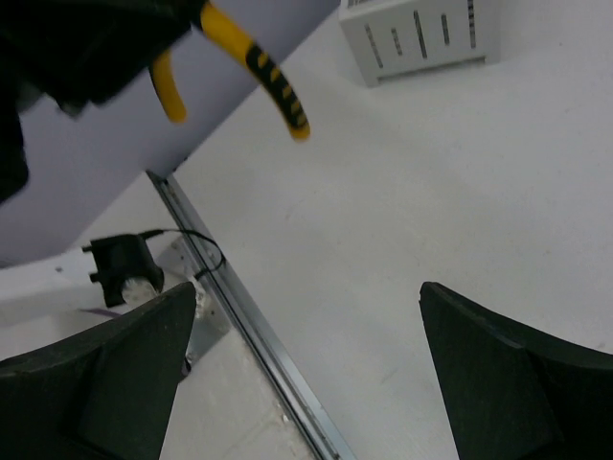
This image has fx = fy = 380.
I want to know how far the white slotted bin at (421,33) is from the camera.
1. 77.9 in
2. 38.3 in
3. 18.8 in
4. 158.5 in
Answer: 3.
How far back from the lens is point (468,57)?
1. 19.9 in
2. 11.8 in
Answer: 1.
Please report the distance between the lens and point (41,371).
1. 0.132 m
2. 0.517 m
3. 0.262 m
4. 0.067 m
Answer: 4.
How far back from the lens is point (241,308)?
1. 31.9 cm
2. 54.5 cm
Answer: 2.
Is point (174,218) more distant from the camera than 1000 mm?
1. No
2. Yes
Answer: 1.
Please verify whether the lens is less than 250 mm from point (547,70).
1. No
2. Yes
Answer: 1.
